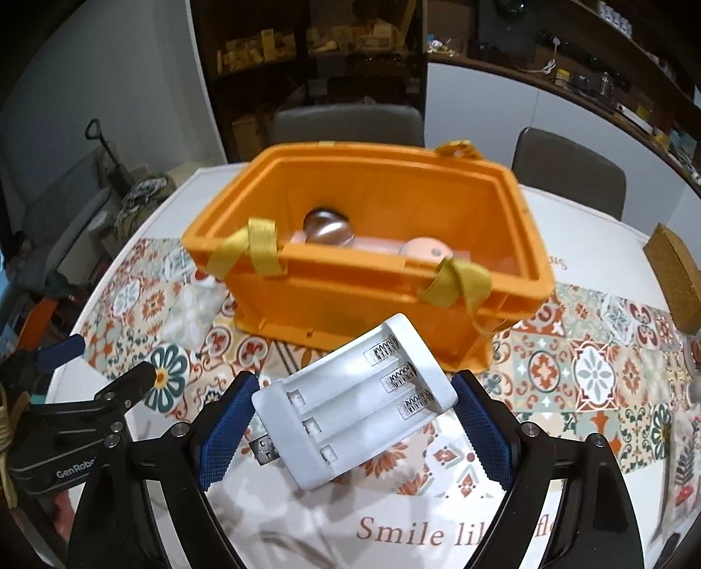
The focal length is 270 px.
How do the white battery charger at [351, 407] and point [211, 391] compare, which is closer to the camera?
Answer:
the white battery charger at [351, 407]
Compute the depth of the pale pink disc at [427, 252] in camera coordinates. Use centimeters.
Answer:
approx. 30.4 cm
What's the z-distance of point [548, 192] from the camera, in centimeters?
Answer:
approx. 48.8 cm
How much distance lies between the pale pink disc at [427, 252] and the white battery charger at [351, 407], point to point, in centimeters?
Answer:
approx. 24.0 cm
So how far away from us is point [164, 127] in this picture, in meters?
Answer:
approx. 1.115 m
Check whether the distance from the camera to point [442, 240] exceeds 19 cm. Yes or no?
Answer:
yes
